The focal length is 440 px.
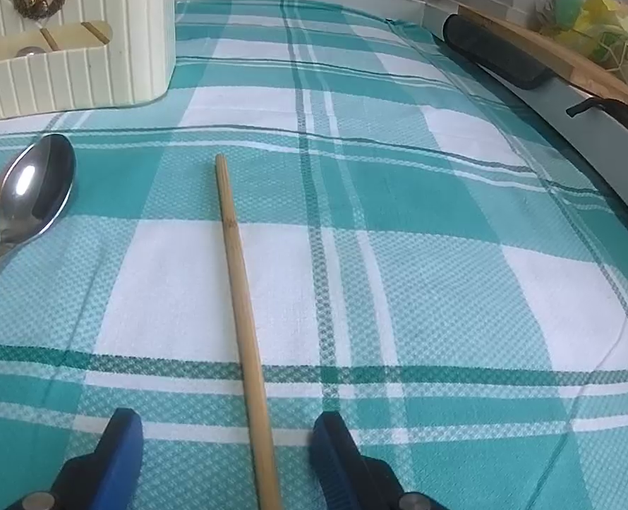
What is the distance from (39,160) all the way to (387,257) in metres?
0.171

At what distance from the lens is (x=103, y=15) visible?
232 mm

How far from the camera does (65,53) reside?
243 millimetres

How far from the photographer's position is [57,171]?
0.178m

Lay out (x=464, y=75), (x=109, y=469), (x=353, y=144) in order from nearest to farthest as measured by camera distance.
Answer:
(x=109, y=469) → (x=353, y=144) → (x=464, y=75)

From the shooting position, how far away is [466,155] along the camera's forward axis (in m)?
0.294

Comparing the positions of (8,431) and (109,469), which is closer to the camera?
(109,469)

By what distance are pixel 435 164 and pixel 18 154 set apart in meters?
0.264

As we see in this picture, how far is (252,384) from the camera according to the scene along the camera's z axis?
131mm

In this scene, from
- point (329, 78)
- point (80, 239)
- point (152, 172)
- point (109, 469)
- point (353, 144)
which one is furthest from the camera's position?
point (329, 78)

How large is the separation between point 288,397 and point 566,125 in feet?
1.228

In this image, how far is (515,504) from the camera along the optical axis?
114 mm

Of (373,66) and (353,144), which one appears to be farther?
(373,66)

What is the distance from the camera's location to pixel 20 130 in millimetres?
244

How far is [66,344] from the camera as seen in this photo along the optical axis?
0.129 meters

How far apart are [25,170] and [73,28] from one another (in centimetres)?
13.1

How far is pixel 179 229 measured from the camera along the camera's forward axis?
0.185 m

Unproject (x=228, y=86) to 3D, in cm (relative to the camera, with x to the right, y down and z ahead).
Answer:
(-6.3, -13.7, 32.6)

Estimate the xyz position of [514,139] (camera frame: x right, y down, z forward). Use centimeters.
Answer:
(18.3, -10.5, 35.1)

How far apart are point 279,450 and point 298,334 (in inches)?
1.78

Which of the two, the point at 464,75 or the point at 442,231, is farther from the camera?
the point at 464,75

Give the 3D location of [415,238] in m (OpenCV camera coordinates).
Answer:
(0.050, -0.009, 0.207)

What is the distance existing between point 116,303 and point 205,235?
0.052 meters
